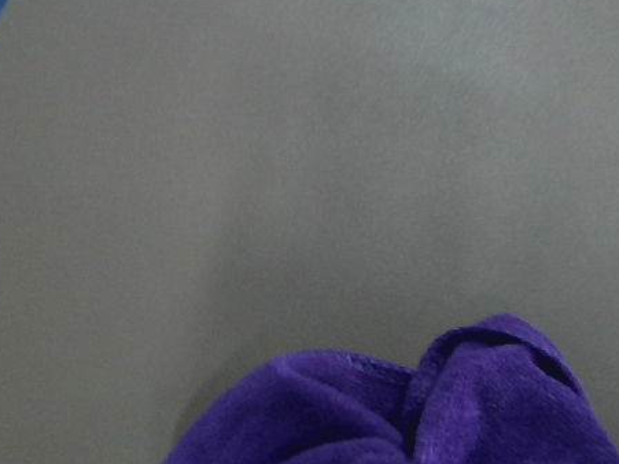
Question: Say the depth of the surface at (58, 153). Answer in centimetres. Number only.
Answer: 23.2

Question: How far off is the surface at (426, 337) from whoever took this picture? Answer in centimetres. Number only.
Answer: 21.6

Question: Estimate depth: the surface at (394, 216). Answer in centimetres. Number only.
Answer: 22.6

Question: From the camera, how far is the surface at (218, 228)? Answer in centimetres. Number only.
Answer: 22.5

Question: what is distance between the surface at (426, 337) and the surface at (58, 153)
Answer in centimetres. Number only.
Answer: 14.5

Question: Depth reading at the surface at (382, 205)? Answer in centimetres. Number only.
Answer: 22.7

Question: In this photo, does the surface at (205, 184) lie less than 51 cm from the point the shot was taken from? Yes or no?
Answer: yes

